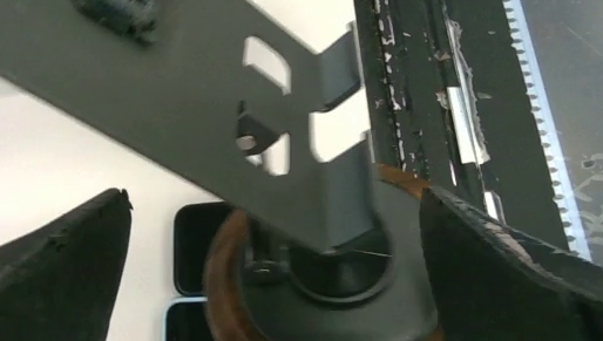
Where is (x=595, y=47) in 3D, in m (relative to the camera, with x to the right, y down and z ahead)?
(0.252, -0.106, 0.438)

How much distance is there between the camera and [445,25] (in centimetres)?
46.0

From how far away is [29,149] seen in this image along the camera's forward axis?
18.53 inches

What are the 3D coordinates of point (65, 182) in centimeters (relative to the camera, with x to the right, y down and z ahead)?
(-21.7, 1.1, 45.7)

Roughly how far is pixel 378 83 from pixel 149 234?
0.792 ft

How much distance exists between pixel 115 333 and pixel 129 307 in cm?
2.2

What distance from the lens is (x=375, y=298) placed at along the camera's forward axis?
0.518ft

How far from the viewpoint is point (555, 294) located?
80mm

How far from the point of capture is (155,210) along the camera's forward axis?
44.0cm

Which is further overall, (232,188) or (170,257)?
(170,257)

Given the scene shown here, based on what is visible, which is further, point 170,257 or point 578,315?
point 170,257

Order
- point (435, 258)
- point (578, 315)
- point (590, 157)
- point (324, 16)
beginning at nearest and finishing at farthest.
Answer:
point (578, 315), point (435, 258), point (590, 157), point (324, 16)

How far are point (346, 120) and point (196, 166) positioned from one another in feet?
1.18

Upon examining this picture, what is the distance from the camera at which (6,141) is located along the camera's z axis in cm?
47.6

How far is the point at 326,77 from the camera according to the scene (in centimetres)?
13.9

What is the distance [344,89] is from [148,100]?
0.06m

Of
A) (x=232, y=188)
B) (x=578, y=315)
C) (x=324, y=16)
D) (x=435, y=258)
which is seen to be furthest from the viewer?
(x=324, y=16)

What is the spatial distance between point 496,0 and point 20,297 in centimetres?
47.2

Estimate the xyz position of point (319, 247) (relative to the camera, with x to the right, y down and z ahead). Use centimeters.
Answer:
(0.4, 1.6, 10.8)

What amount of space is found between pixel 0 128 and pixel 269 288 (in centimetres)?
43.4

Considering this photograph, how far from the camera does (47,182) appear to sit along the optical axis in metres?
0.46

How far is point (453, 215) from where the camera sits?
12.3cm

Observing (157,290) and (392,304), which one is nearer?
(392,304)
